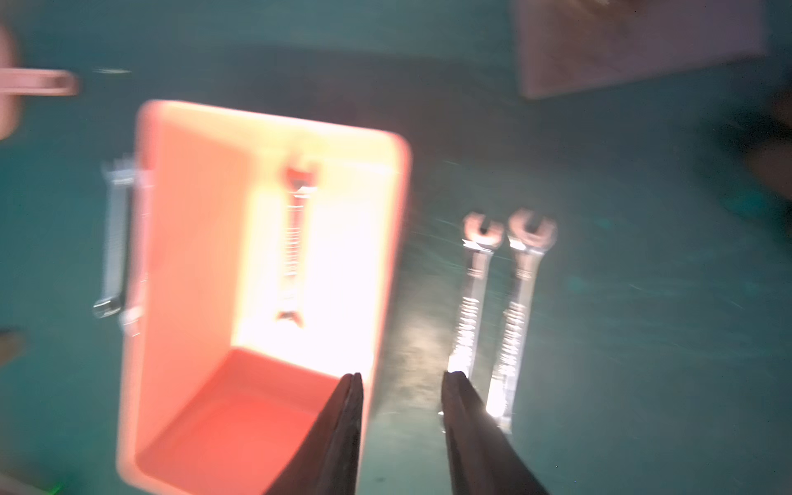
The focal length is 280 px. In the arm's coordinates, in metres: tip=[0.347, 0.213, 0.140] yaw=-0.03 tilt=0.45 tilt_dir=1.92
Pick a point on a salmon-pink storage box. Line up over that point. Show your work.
Salmon-pink storage box: at (229, 380)
Going straight down, the gripper lands at: (423, 297)
Gap right in the image ≈ -0.175 m
Gap up in the image ≈ -0.078 m
Image right, in the arm's axes = (cos(yaw), sin(yaw)) = (cos(-0.03), sin(-0.03)) = (1.000, -0.030)
Image up, in the arm's axes = (-sin(yaw), cos(yaw)) = (0.030, 1.000)
Move = gap right * image right + gap up * image up = -0.175 * (1.000, -0.030) + (-0.078) * (0.030, 1.000) = (-0.177, -0.073) m
Goal = tip + move = (0.347, 0.213) + (-0.177, -0.073) = (0.170, 0.140) m
Distance to move = sqrt((-0.177)^2 + (-0.073)^2) = 0.191 m
Lined up before the move (within 0.02 m)? 0.191 >= 0.02, so no
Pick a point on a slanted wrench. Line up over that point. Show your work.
Slanted wrench: at (529, 244)
Going straight down, the gripper lands at: (423, 297)
Gap right in the image ≈ 0.079 m
Gap up in the image ≈ 0.042 m
Image right, in the arm's axes = (cos(yaw), sin(yaw)) = (cos(-0.03), sin(-0.03)) = (1.000, -0.030)
Image up, in the arm's axes = (-sin(yaw), cos(yaw)) = (0.030, 1.000)
Move = gap right * image right + gap up * image up = 0.079 * (1.000, -0.030) + 0.042 * (0.030, 1.000) = (0.080, 0.040) m
Goal = tip + move = (0.347, 0.213) + (0.080, 0.040) = (0.427, 0.253) m
Distance to move = sqrt(0.080^2 + 0.040^2) = 0.089 m
Lined up before the move (within 0.02 m)? 0.089 >= 0.02, so no
